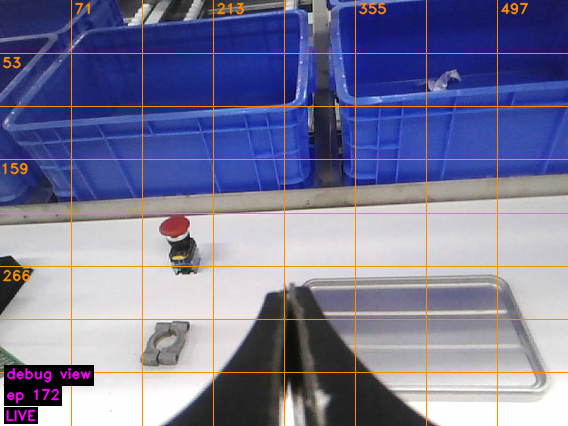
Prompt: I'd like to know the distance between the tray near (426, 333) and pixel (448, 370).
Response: Straight line: 4.5 cm.

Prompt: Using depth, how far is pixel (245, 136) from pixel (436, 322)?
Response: Just about 33.1 cm.

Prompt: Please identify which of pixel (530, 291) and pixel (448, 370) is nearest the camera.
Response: Pixel (448, 370) is nearer.

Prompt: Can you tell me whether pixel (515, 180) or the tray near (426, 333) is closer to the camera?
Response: the tray near (426, 333)

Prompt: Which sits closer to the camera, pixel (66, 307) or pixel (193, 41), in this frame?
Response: Pixel (66, 307), it seems.

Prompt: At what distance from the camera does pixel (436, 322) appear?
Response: It's roughly 47.3 cm from the lens.

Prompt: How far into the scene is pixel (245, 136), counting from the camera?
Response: 59.6 cm, roughly.

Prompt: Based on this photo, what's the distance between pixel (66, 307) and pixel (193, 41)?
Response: It's about 51.5 cm.

